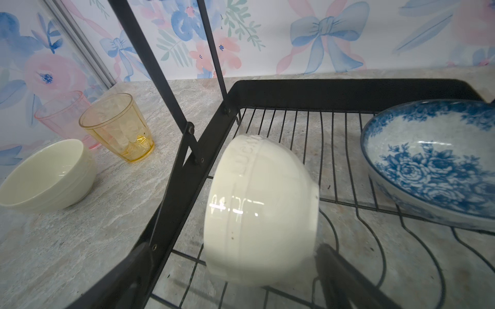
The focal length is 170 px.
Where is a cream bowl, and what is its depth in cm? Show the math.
Location: (257, 208)
Edge pixels: (206, 203), (317, 219)
Span in pixels = sqrt((317 - 206)^2 + (219 - 203)^2) = 112 px
True span ≈ 6.8 cm
Distance = focal length * true span / span in pixels = 170 * 6.8 / 112 = 10.3 cm
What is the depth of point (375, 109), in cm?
24.6
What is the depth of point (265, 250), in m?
0.092
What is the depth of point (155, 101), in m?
0.452
